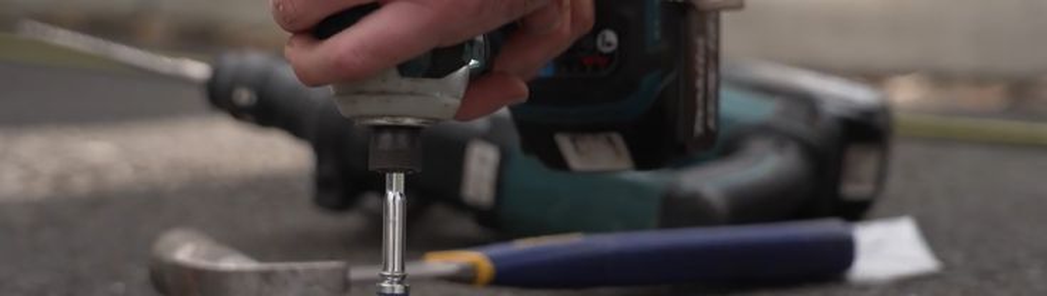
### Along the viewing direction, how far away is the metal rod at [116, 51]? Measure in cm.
I'd estimate 193.4 centimeters.

